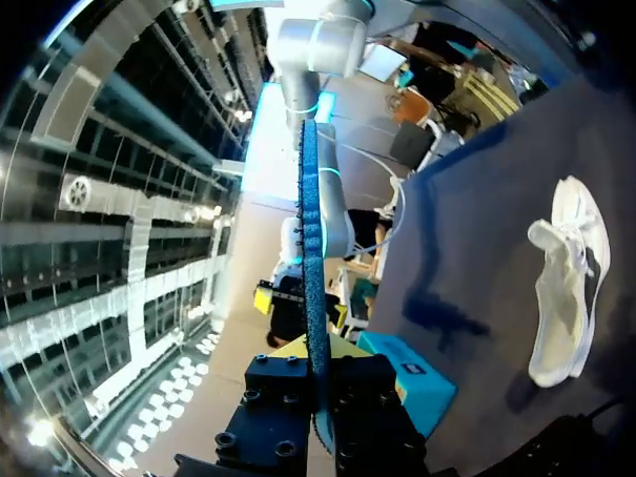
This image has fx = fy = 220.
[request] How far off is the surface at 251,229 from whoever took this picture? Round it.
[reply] Approx. 8 feet.
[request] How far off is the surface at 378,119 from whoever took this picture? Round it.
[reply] Approx. 7 feet.
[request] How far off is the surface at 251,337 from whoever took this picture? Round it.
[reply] Approx. 8 feet.
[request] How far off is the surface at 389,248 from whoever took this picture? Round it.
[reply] Approx. 3 feet.
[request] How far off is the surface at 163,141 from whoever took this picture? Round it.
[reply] Approx. 13 feet.
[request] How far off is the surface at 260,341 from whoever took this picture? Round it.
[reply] Approx. 8 feet.
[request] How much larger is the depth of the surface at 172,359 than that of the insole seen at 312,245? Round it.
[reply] Approx. 15 feet.
